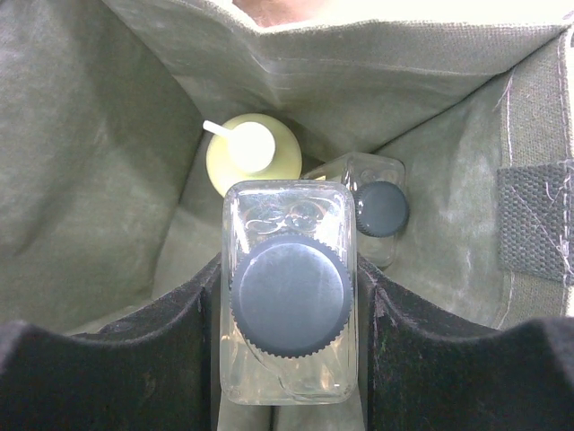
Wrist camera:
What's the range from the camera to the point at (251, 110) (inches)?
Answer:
~12.5 in
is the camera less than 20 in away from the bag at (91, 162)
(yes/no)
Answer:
yes
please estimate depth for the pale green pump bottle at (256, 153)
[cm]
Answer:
~22.8 cm
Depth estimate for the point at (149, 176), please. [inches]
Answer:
~12.2 in
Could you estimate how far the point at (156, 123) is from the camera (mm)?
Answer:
~287 mm
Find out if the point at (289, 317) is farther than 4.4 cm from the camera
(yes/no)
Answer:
yes
